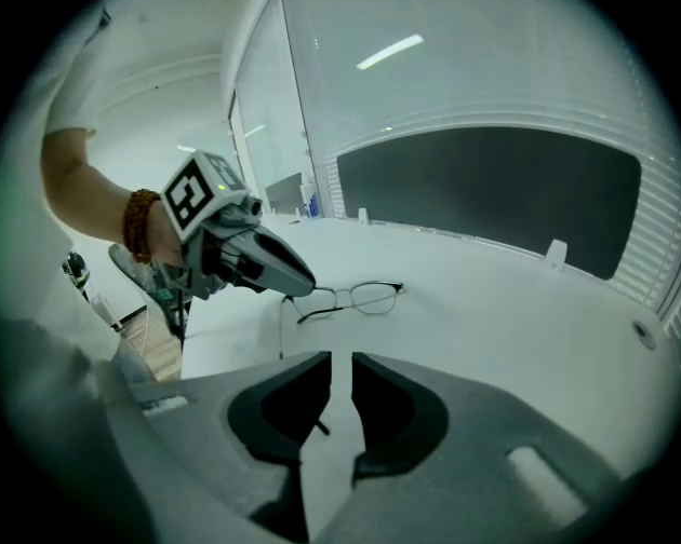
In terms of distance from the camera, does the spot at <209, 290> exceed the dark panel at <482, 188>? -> no
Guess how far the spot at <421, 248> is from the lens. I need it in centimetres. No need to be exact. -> Its depth is about 35cm.
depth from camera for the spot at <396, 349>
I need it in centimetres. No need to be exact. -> The depth is 16cm.
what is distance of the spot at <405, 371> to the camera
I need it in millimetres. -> About 71mm.
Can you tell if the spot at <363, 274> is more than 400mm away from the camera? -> no
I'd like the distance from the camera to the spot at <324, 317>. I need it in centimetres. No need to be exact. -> It's 22cm away.
